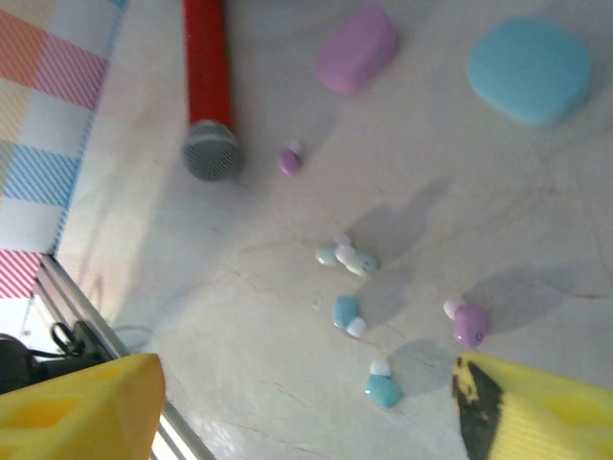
Prompt: The surface at 283,121 nearer to the lens than the surface at 577,428? Return JSON.
Response: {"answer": false}

Prompt: Between the surface at 419,273 and the surface at 559,106, what's closest to the camera? Return JSON.
Response: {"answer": "surface at 559,106"}

Prompt: Which of the surface at 180,424 or the surface at 532,385 is the shorter distance from the camera? Return JSON.
Response: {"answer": "surface at 532,385"}

